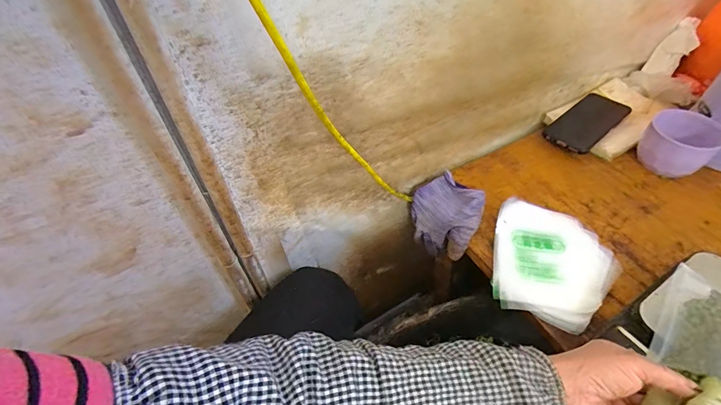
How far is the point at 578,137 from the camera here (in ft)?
1.980

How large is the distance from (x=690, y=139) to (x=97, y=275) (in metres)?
0.806

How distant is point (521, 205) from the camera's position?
501 millimetres

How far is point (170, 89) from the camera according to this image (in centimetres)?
28.9

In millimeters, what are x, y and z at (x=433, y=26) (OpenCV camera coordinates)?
(81, -194, 398)

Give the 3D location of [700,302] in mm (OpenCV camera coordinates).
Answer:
(334, 98, 354)

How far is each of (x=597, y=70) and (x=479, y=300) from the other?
482mm

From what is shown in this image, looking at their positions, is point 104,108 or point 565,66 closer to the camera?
point 104,108

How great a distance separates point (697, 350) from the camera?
12.71 inches

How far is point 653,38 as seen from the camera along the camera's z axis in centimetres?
70.2

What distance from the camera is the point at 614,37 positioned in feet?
2.037

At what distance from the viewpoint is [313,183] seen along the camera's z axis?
18.63 inches

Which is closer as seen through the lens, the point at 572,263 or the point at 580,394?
the point at 580,394

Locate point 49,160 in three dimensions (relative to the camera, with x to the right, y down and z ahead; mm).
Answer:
(-252, -34, 293)

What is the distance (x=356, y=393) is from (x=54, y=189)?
302mm

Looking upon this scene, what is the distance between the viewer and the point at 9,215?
0.305m

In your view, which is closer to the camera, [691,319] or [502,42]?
[691,319]

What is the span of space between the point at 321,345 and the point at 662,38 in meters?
0.901

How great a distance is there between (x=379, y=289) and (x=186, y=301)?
1.273 ft

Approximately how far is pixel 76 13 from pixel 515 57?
0.497 metres

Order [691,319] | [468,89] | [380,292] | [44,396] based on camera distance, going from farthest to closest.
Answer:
[380,292] > [468,89] > [691,319] > [44,396]

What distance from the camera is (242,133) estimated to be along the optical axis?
0.372m

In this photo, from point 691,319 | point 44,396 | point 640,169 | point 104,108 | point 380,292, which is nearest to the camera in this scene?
point 44,396
